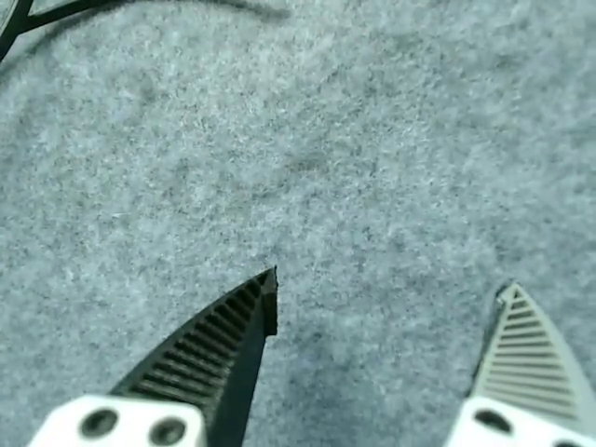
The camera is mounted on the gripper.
how far away is the spot at pixel column 185, row 84 from the camera in this shot
14.4 cm
Camera-to-spot at pixel column 185, row 432 range?
7.0 cm
Measure the spot at pixel column 195, row 177 to the spot at pixel column 405, row 248, straight line.
7.2 cm
